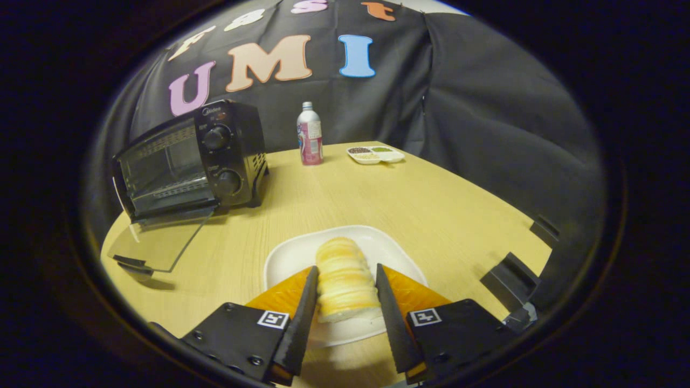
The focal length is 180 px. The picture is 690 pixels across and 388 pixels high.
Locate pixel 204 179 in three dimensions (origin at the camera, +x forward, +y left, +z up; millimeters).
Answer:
(213, 238, 41)

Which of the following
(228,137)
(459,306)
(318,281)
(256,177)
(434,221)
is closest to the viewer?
(459,306)

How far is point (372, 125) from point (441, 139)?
0.328 meters

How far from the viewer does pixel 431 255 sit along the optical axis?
7.58 inches

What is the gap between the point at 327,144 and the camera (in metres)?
0.714

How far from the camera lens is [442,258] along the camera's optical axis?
18.6 centimetres

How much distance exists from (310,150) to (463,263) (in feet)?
1.466

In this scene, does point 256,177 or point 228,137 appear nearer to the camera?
point 228,137

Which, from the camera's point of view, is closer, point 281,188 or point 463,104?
point 281,188

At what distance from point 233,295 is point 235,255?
6.7cm

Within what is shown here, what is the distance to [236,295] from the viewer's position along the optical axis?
5.13 inches

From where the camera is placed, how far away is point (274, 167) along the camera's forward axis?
476 mm

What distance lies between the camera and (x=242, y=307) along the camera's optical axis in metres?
0.063

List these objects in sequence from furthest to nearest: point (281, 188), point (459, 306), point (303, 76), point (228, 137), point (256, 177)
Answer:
point (303, 76)
point (281, 188)
point (256, 177)
point (228, 137)
point (459, 306)

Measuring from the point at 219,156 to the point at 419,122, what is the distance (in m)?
0.870

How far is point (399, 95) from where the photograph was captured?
64.2 centimetres

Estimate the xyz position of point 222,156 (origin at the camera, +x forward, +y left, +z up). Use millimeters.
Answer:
(195, 180, 74)

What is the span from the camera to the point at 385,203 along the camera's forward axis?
0.301m

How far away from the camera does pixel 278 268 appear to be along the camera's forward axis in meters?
0.162

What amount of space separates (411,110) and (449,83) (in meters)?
0.272

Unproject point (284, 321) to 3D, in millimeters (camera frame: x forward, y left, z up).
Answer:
(60, 30, -65)

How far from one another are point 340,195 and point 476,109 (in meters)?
0.665

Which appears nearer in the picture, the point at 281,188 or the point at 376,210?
the point at 376,210
